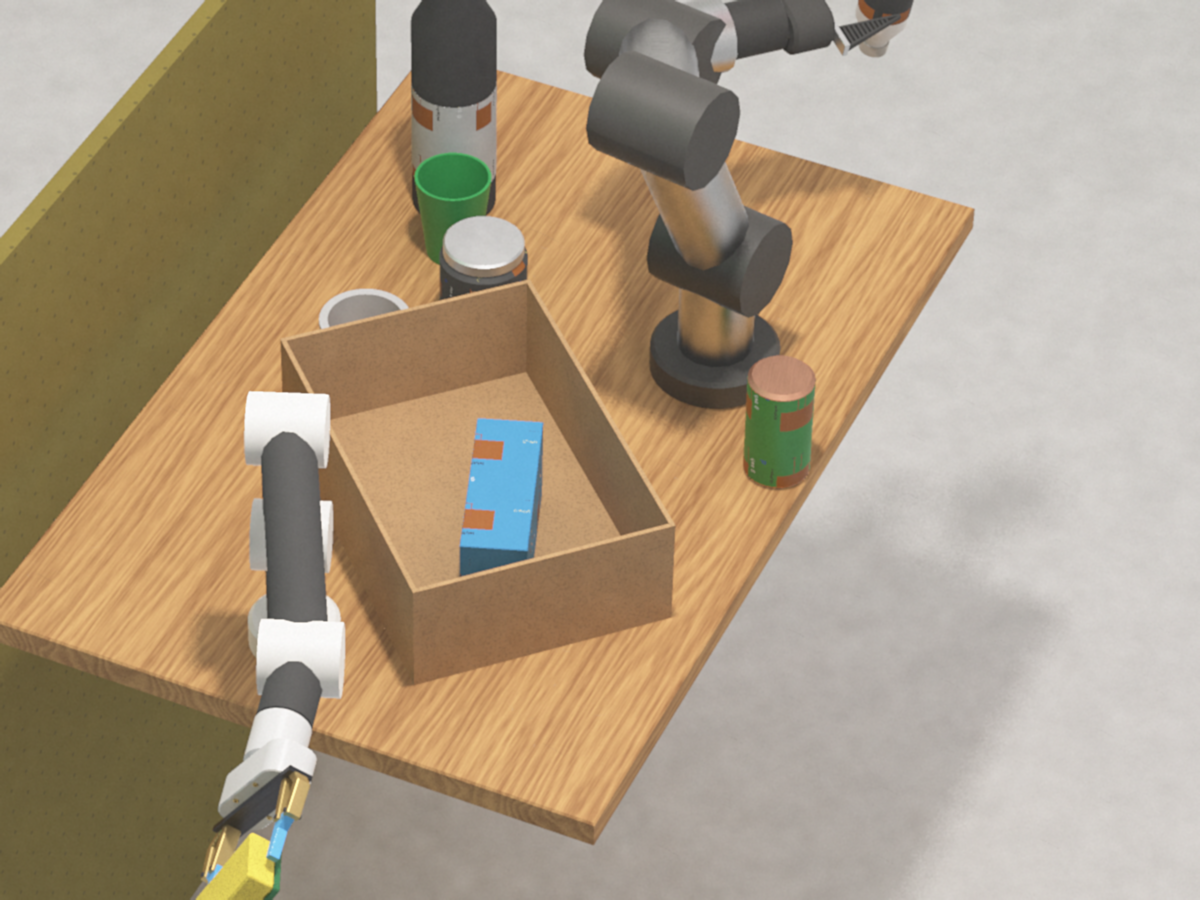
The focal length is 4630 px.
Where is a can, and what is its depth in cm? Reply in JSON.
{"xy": [779, 421], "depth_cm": 447.3}
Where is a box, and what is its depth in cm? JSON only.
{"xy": [502, 495], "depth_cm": 437.9}
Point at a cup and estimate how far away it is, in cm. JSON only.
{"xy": [450, 195], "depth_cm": 478.6}
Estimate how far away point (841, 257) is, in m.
4.802
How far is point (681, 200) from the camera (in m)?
4.393
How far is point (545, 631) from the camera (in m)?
4.346
